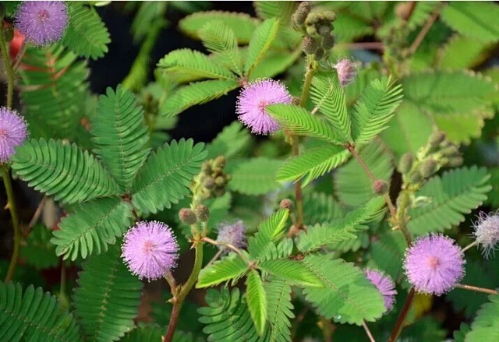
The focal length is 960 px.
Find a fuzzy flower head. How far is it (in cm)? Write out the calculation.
Position in the image: (434, 264)
Edge pixels: (415, 289), (453, 240)
Apparent size = sqrt((453 - 415)^2 + (289 - 240)^2) = 62 px
Actual size: about 2.0 cm
Distance from the camera = focal length * actual size / apparent size = 960 * 2.0 / 62 = 31.0 cm
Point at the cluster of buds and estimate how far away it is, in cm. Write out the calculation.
Position in the image: (429, 160)
Edge pixels: (402, 175), (456, 145)
Apparent size = sqrt((456 - 402)^2 + (175 - 145)^2) = 62 px
Actual size: about 2.3 cm
Distance from the camera = focal length * actual size / apparent size = 960 * 2.3 / 62 = 35.6 cm
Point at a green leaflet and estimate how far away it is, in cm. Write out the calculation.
Position in the image: (62, 171)
Edge pixels: (14, 154), (118, 191)
Apparent size = sqrt((118 - 14)^2 + (191 - 154)^2) = 110 px
Actual size: about 3.8 cm
Distance from the camera = focal length * actual size / apparent size = 960 * 3.8 / 110 = 33.2 cm
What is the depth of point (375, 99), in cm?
32.8
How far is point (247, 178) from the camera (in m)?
0.42
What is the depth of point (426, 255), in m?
0.31
